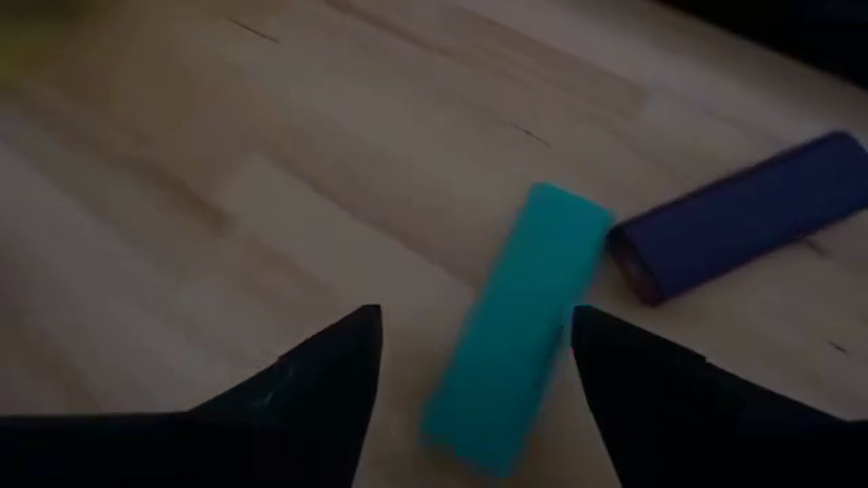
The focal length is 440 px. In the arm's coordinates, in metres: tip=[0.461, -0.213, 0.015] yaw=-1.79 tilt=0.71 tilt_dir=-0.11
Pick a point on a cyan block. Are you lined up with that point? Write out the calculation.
Cyan block: at (516, 326)
Where the gripper would land if it went straight down: (480, 327)
Offset right in the picture: about 0.009 m
Offset up in the picture: about 0.000 m
Picture right, in the arm's axes = (cos(yaw), sin(yaw)) = (cos(-1.79), sin(-1.79)) = (-0.217, -0.976)
Picture up, in the arm's axes = (-sin(yaw), cos(yaw)) = (0.976, -0.217)
Move = offset right * picture right + offset up * picture up = 0.009 * (-0.217, -0.976) + 0.000 * (0.976, -0.217) = (-0.002, -0.009) m
New position = tip + move = (0.461, -0.213) + (-0.002, -0.009) = (0.459, -0.222) m
Distance to move = sqrt((-0.002)^2 + (-0.009)^2) = 0.009 m
Lined up (within 0.02 m)? 0.009 < 0.02, so yes
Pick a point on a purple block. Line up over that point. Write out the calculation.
Purple block: at (739, 216)
Where the gripper would land if it went straight down: (480, 327)
Offset right in the picture: about 0.074 m
Offset up in the picture: about 0.031 m
Picture right, in the arm's axes = (cos(yaw), sin(yaw)) = (cos(-1.79), sin(-1.79)) = (-0.217, -0.976)
Picture up, in the arm's axes = (-sin(yaw), cos(yaw)) = (0.976, -0.217)
Move = offset right * picture right + offset up * picture up = 0.074 * (-0.217, -0.976) + 0.031 * (0.976, -0.217) = (0.014, -0.079) m
New position = tip + move = (0.461, -0.213) + (0.014, -0.079) = (0.475, -0.292) m
Distance to move = sqrt(0.014^2 + (-0.079)^2) = 0.080 m
Lined up before the move (within 0.02 m)? 0.080 >= 0.02, so no
